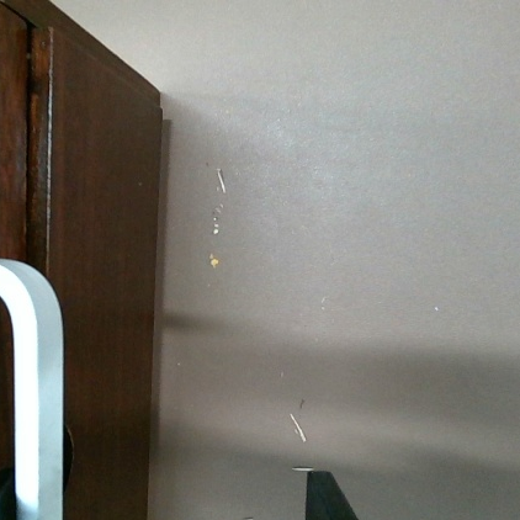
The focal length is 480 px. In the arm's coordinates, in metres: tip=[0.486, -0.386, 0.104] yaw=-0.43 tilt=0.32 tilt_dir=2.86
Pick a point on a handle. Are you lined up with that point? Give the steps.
Handle: pixel (40, 407)
Going straight down, the gripper lands at: (241, 383)
Error right in the image: about -0.019 m
Error up in the image: about 0.040 m, after correcting for the viewing angle (in raw pixels, the point is below the landing spot)
Image right, in the arm's axes = (cos(yaw), sin(yaw)) = (cos(-0.43), sin(-0.43)) = (0.909, -0.417)
Image up, in the arm's axes = (-sin(yaw), cos(yaw)) = (0.417, 0.909)
Move = error right * image right + error up * image up = -0.019 * (0.909, -0.417) + 0.040 * (0.417, 0.909) = (-0.001, 0.044) m
Target = tip + move = (0.486, -0.386) + (-0.001, 0.044) = (0.485, -0.342) m
Length of the move = sqrt((-0.001)^2 + 0.044^2) = 0.044 m
Lined up (within 0.02 m)? 0.044 >= 0.02, so no
